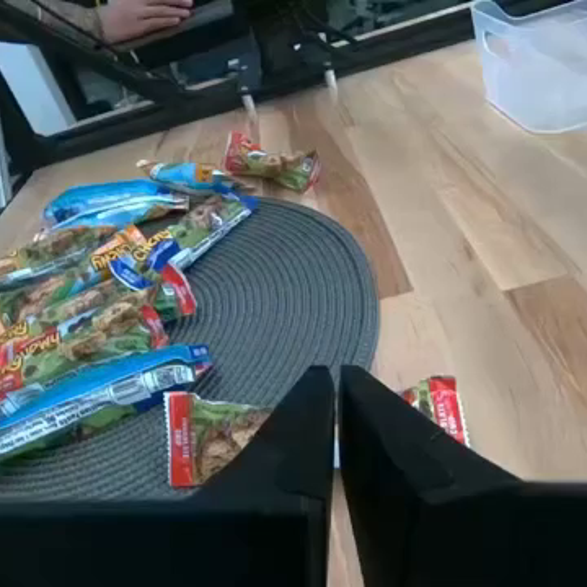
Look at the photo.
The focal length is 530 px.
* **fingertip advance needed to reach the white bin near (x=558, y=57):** 32.1 cm
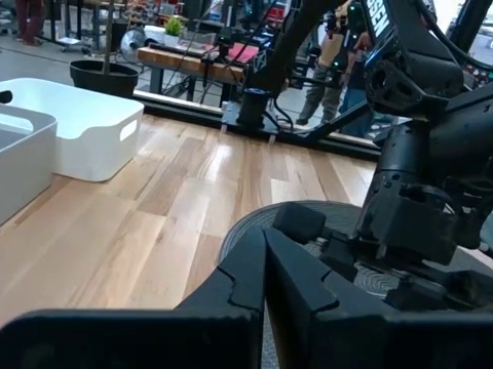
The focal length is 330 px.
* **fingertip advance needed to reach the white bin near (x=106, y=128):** 30.3 cm
